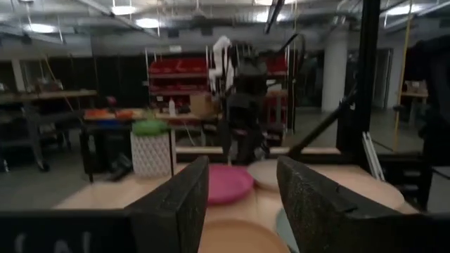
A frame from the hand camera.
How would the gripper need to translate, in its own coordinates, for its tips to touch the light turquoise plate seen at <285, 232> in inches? 3.7 to the right, then 10.2 down, then 8.8 forward
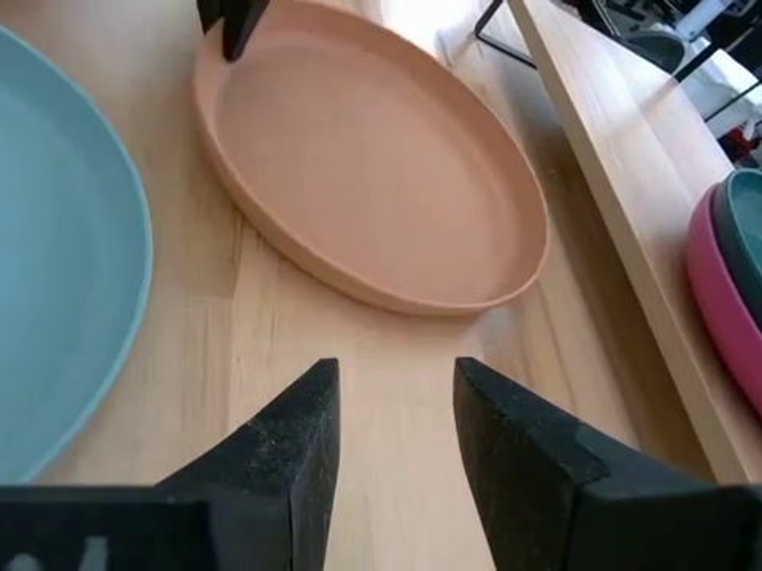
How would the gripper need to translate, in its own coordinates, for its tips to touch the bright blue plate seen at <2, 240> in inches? 4.5 to the left, then 0.6 up, then 2.0 forward
